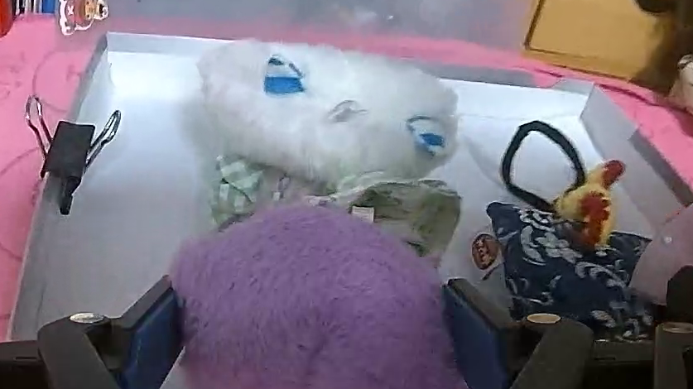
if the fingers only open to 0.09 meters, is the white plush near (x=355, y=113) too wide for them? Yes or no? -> No.
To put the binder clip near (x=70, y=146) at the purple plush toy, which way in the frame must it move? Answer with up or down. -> down
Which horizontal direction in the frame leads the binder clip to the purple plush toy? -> right
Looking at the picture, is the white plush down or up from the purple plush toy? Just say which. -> up
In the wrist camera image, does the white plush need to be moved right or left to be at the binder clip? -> left
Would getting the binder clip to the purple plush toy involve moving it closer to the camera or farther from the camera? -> closer
